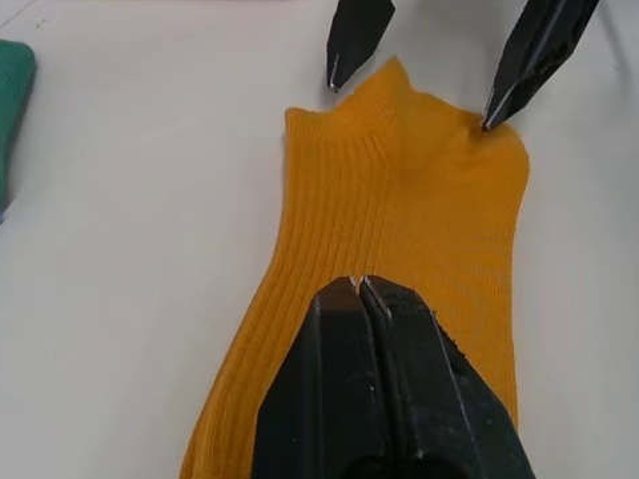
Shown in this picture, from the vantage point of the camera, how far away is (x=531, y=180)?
0.204m

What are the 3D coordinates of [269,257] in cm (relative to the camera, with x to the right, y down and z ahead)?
(-1.7, 0.6, 18.1)

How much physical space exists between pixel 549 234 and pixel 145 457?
5.82 inches

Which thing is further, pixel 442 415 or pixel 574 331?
pixel 574 331

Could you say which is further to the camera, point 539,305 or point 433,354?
point 539,305

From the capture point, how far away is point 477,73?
0.253 metres

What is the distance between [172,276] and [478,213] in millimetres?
108

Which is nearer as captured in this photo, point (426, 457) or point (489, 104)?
point (426, 457)

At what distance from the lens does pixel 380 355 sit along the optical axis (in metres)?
0.070

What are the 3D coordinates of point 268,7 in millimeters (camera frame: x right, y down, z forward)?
(-30, -135, 306)

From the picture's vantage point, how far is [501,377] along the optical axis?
0.480ft

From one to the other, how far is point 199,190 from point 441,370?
0.156m

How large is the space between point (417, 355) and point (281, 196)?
139 millimetres

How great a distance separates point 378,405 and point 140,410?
10.5 centimetres

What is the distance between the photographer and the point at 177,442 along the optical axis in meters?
0.138

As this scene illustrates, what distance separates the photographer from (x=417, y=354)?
0.069m

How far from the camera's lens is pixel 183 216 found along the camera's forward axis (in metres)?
0.197

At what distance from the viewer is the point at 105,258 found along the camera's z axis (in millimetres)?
185

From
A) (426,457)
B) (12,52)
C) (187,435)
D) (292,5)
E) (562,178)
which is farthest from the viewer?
(292,5)

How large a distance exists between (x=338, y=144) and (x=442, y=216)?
0.052 metres

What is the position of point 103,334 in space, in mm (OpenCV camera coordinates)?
(-68, 30, 164)

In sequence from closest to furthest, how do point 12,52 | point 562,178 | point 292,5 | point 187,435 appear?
1. point 187,435
2. point 562,178
3. point 12,52
4. point 292,5

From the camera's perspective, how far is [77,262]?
18.5 cm
